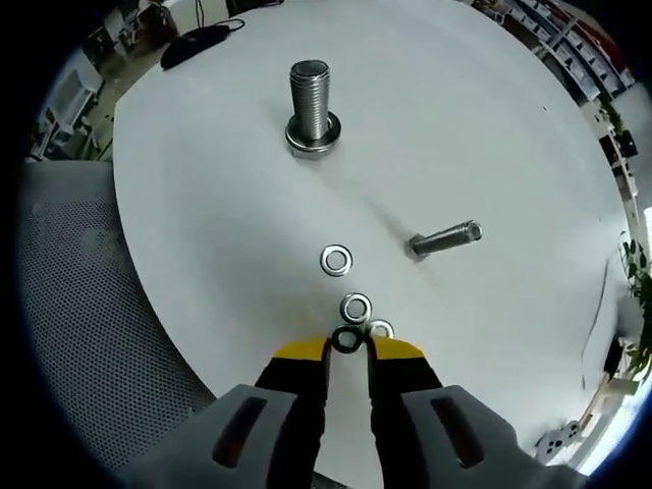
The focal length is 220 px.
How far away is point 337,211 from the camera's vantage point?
135 mm

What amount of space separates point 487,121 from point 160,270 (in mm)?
333

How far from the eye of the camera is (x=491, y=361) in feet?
0.418

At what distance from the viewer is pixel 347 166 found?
140 mm

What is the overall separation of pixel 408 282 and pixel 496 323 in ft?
0.305

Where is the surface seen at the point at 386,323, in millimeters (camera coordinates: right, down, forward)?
(29, 50, 127)

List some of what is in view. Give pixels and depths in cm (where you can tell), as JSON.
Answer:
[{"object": "dark ring washer", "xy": [346, 340]}, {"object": "white round table", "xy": [490, 122], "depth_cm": 16.2}, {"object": "upright thick threaded steel stud", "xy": [310, 102], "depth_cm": 9.2}]

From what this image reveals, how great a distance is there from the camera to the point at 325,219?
0.134 metres

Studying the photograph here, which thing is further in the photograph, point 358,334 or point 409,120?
point 409,120

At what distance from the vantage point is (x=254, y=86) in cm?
14.8

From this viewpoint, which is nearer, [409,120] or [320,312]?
[320,312]

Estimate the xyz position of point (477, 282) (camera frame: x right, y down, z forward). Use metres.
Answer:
(0.102, 0.029, 0.135)

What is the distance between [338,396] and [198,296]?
117 mm

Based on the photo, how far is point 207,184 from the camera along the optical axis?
0.132 meters

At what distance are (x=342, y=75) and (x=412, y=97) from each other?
0.067 meters

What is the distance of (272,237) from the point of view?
130mm

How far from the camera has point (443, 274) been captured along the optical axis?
0.440 ft
